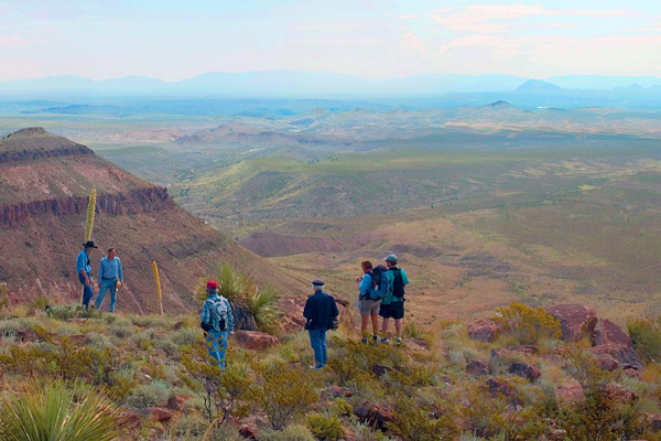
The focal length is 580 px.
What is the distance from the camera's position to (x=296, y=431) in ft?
19.5

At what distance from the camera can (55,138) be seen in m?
34.1

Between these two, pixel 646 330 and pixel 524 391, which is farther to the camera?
pixel 646 330

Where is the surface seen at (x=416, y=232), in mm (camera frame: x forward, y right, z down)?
(54688, 8117, 1086)

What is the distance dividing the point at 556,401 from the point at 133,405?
5.38m

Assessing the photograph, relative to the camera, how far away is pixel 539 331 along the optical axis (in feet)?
40.3

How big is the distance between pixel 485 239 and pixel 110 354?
4664cm

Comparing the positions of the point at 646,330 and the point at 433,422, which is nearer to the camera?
the point at 433,422

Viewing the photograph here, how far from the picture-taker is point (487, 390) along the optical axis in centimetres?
811

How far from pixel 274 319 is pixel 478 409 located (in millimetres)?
5245

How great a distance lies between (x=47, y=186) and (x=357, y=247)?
28.4m

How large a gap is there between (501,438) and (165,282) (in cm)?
2133

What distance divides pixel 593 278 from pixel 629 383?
108ft

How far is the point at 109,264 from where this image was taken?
1175 cm

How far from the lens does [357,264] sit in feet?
144

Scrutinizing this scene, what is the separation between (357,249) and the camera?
166 feet

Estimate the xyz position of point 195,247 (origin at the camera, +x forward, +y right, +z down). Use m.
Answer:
(29.83, -6.91, 1.38)

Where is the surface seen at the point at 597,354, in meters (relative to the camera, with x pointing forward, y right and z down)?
(10.46, 4.80, 2.40)

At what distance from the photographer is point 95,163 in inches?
1302

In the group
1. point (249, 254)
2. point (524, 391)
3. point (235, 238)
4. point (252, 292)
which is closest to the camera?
point (524, 391)

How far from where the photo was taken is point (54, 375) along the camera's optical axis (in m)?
6.60

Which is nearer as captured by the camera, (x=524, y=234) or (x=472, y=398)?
(x=472, y=398)

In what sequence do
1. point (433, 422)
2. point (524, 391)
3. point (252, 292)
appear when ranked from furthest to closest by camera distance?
point (252, 292), point (524, 391), point (433, 422)
